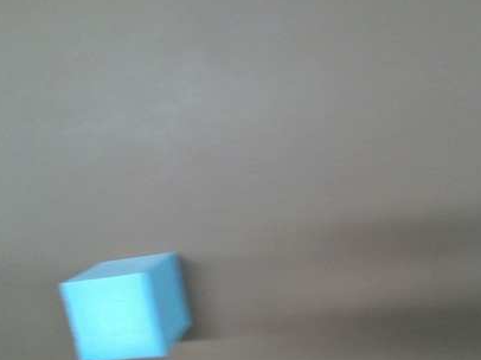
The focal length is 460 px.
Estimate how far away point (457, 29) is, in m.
0.296
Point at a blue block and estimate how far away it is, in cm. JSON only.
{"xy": [126, 308], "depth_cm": 31.1}
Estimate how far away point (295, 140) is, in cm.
32.5
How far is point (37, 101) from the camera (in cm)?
34.2
